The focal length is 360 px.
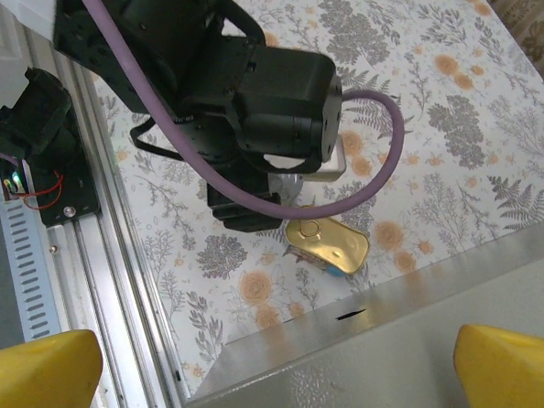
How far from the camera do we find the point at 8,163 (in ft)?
1.558

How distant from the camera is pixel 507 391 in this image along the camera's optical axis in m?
0.074

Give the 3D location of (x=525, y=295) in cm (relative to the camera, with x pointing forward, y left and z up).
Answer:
(11.7, -8.4, -3.1)

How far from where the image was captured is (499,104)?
1.908 ft

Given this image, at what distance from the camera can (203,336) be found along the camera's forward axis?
0.428 metres

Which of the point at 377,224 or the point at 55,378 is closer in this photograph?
the point at 55,378

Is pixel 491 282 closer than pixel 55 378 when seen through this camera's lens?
No

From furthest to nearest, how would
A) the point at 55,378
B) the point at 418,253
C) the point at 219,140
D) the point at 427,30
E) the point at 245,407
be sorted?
the point at 427,30 → the point at 418,253 → the point at 219,140 → the point at 245,407 → the point at 55,378

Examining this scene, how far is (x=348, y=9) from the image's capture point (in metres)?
0.618

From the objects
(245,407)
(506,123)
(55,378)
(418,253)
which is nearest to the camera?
(55,378)

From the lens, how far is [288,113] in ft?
0.678

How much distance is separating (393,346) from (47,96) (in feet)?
1.342

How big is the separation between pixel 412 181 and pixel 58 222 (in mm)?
484

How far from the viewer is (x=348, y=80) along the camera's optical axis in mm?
569

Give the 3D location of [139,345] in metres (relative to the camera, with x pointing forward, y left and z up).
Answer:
(0.414, 0.155, -0.165)

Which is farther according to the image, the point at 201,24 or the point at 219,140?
the point at 219,140

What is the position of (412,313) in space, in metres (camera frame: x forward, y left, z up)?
(0.112, -0.045, -0.035)

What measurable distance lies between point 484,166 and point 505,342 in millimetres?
547

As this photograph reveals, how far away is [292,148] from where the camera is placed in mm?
222

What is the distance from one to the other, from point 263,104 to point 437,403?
16.3 centimetres

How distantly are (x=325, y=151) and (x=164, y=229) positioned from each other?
299 mm

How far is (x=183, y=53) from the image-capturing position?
0.623 feet

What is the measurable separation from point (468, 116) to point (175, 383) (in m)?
0.572
